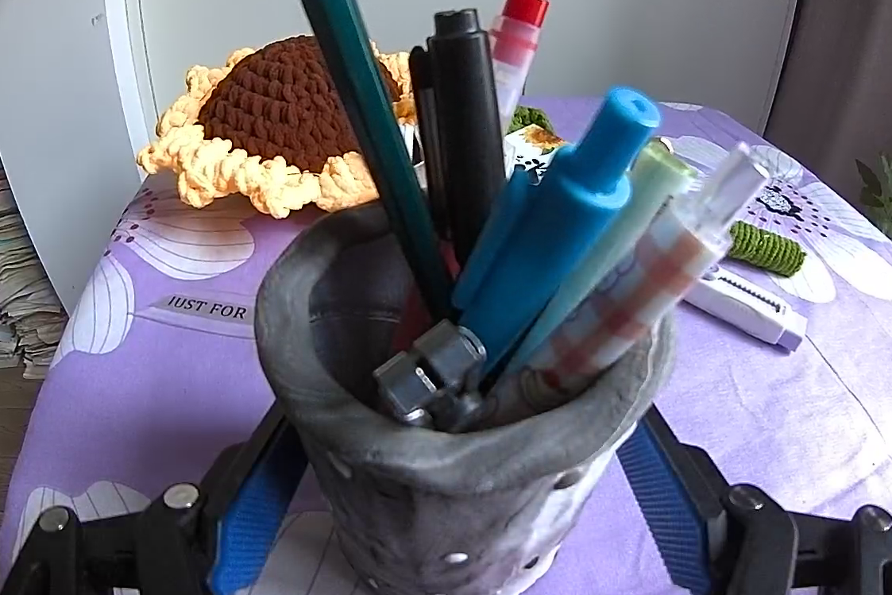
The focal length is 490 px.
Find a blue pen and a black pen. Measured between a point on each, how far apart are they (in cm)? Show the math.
Blue pen: at (540, 230), depth ≈ 6.1 cm
Black pen: at (465, 119), depth ≈ 7.2 cm
Offset across the image ≈ 2.0 cm
Depth offset = 7.2 - 6.1 = 1.1 cm
Distance = √(offset across the image² + depth offset²) = √(2.0² + 1.1²) = 2.3 cm
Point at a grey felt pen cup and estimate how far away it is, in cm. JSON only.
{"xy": [448, 524], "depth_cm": 6.6}
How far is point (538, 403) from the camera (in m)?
0.073
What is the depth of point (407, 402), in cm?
6.7
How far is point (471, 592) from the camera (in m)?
0.096
